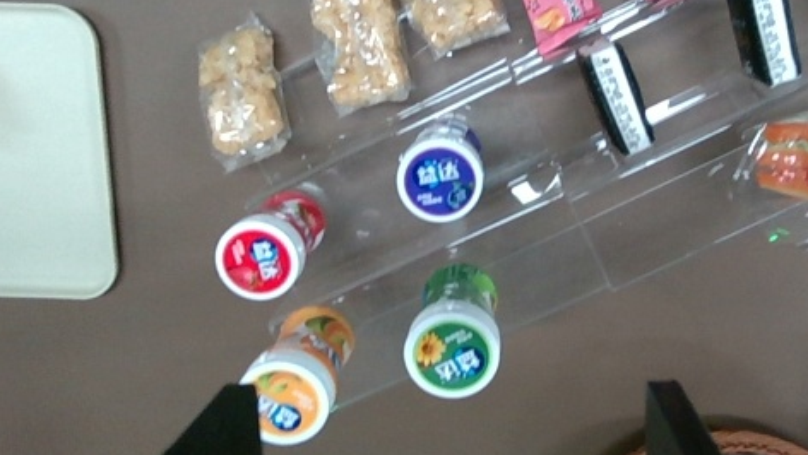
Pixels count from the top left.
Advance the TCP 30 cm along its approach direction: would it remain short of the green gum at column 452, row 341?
no
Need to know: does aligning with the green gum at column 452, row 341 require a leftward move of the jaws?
yes
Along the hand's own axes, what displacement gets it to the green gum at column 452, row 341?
1.9 cm to the left, 7.6 cm down, 21.1 cm forward
